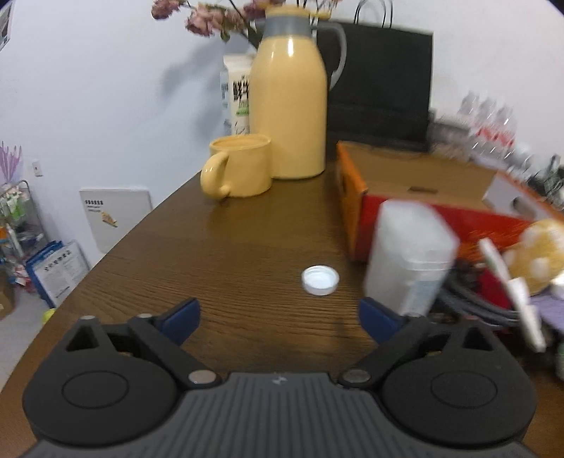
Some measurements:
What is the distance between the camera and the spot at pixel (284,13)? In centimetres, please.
32.0

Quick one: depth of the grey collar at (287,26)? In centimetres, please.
33.2

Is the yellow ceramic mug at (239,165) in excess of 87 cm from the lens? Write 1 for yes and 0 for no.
0

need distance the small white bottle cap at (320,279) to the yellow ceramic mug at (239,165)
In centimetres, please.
21.5

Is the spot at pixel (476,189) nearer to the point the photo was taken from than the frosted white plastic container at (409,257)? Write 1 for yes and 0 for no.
0

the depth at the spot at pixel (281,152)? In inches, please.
16.6

